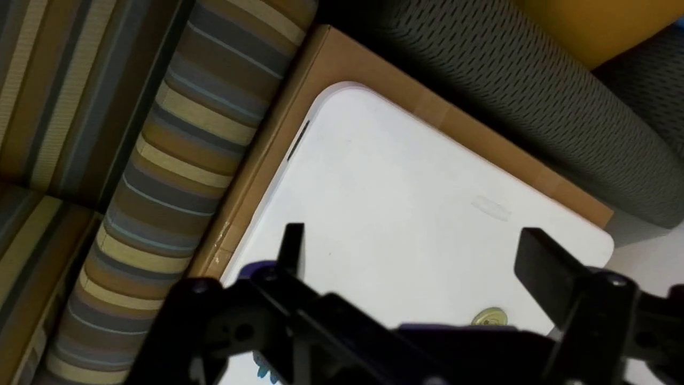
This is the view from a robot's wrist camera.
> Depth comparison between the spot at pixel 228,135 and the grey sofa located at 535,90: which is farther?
grey sofa located at 535,90
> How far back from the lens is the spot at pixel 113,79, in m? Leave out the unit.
0.603
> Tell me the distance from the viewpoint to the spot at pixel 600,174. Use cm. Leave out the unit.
67.9
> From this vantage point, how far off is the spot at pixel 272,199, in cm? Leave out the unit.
48.4
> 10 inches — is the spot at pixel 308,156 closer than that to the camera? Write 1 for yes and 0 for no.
0
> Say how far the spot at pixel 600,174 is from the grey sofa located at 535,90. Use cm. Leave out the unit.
22.9
